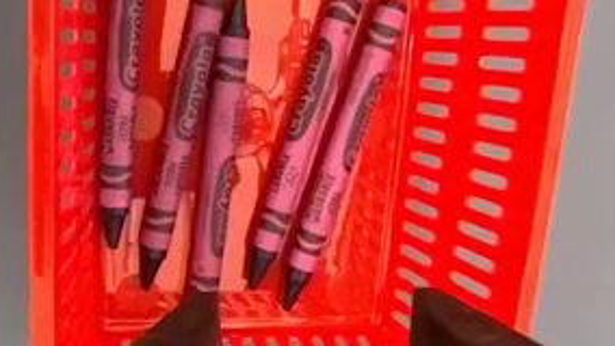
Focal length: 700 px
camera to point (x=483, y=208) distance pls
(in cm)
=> 18.1
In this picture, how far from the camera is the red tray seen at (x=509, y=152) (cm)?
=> 17.3
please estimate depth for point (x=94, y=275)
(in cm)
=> 17.9
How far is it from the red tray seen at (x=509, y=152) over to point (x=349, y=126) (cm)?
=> 4.5
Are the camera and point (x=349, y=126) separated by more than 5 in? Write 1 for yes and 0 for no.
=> 1
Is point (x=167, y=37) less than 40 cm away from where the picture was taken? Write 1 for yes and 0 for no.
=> 1
